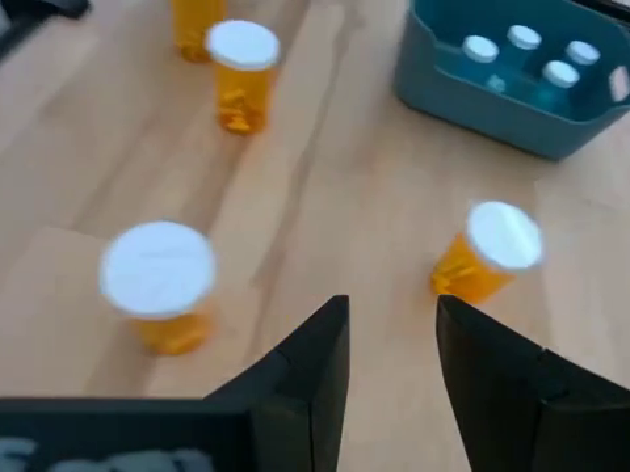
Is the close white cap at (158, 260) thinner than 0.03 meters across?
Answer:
nope
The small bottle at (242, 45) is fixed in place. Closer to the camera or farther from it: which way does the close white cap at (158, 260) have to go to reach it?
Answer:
farther
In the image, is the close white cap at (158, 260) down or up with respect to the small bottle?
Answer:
down
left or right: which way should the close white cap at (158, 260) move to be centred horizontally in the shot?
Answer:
right
